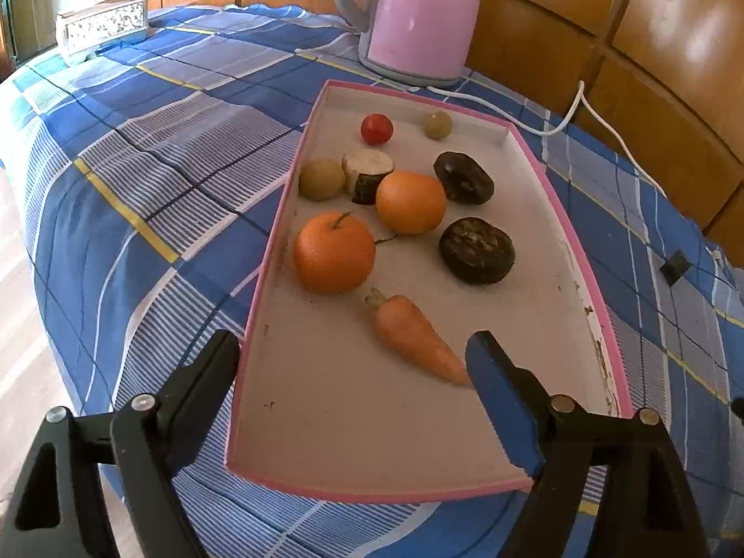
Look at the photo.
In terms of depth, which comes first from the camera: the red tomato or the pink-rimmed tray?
the pink-rimmed tray
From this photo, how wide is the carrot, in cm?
1.9 centimeters
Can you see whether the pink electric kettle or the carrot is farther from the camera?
the pink electric kettle
